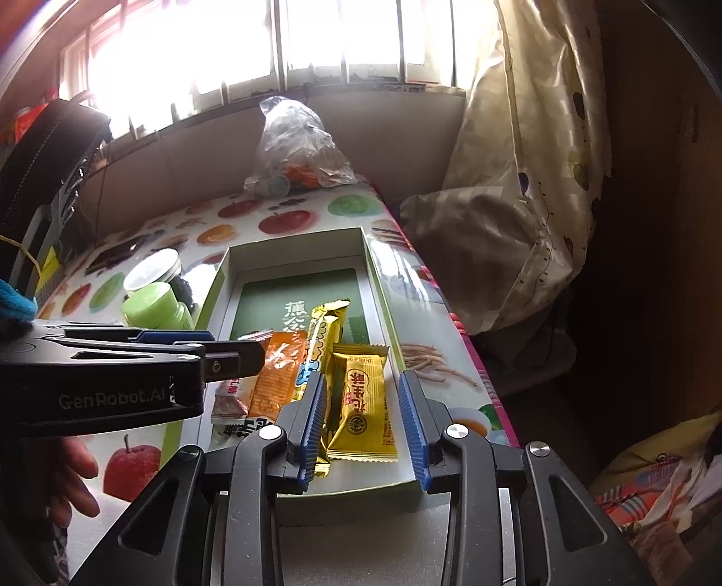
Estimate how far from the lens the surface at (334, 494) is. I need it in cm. approximately 10.3 cm
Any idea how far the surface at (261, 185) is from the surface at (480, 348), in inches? approximately 22.4 in
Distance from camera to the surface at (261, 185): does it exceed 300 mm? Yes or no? yes
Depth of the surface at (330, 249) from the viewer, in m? approximately 0.293 m
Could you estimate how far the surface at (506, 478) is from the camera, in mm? approximately 60 mm
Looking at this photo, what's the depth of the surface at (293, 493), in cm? approximately 6.7 cm
